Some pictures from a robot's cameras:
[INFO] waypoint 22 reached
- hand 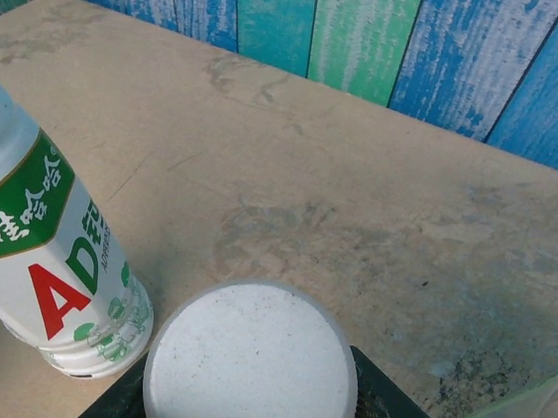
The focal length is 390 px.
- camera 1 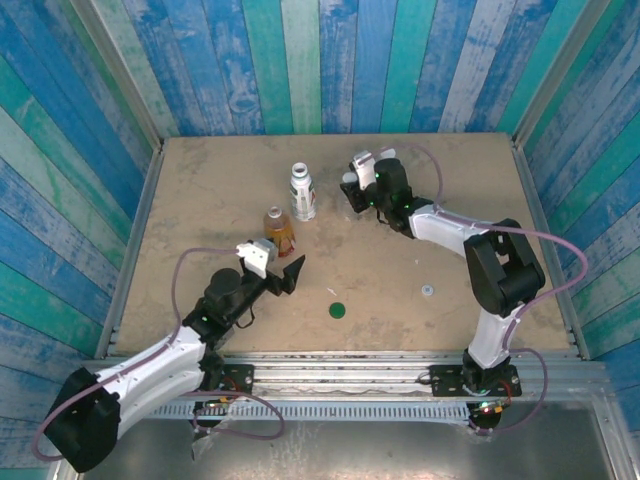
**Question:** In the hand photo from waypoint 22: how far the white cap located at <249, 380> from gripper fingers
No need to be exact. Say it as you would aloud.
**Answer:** twenty-seven millimetres

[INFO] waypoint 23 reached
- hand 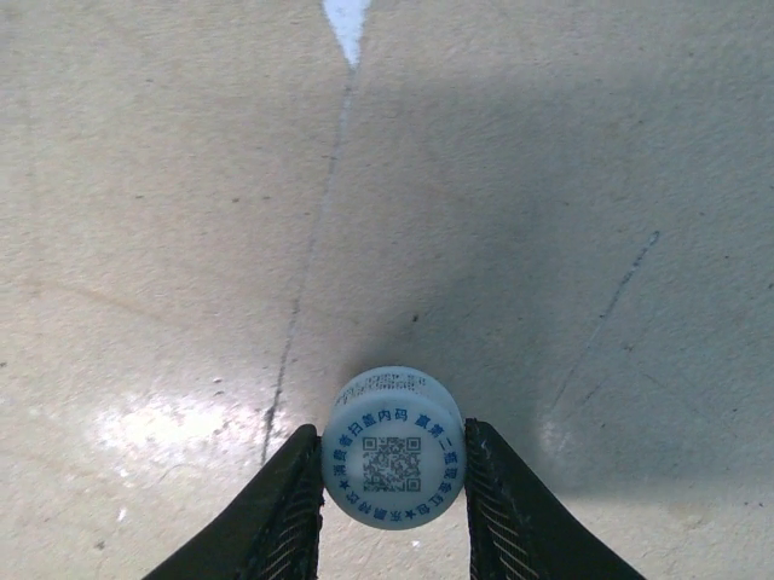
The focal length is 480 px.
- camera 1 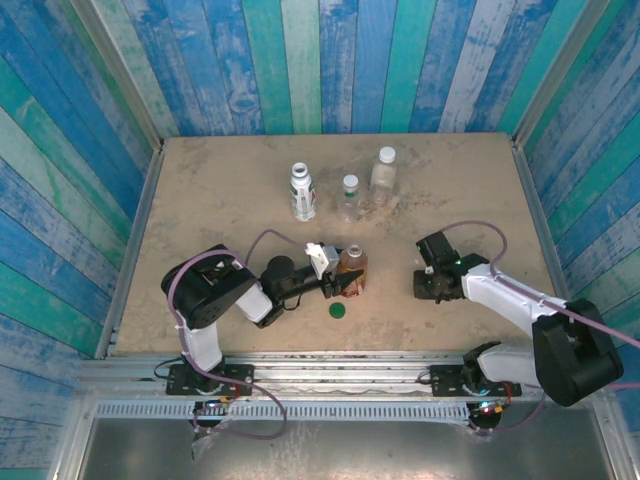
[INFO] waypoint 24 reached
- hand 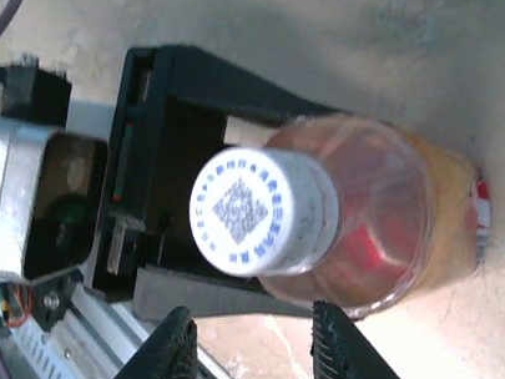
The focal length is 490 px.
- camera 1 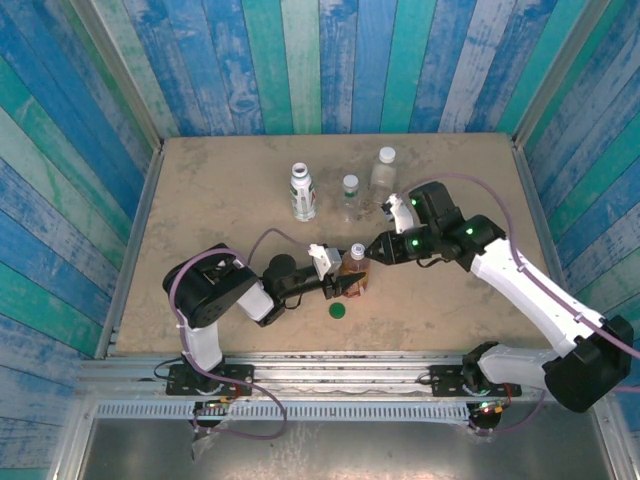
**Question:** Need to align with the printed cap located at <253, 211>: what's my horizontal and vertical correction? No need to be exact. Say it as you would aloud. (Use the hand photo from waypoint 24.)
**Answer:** zero millimetres to the left, thirteen millimetres up

